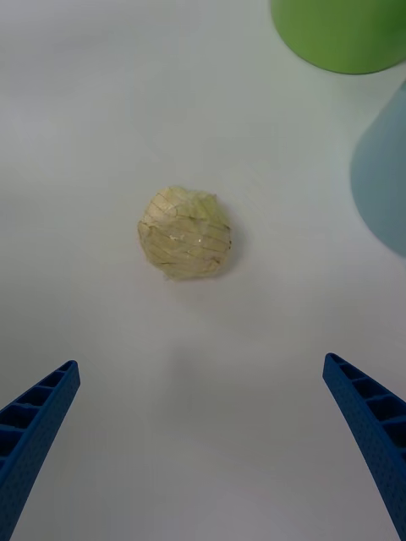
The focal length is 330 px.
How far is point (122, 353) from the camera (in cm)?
26.2
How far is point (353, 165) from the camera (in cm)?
27.8
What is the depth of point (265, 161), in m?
0.29
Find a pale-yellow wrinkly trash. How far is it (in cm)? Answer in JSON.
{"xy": [181, 233], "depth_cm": 21.4}
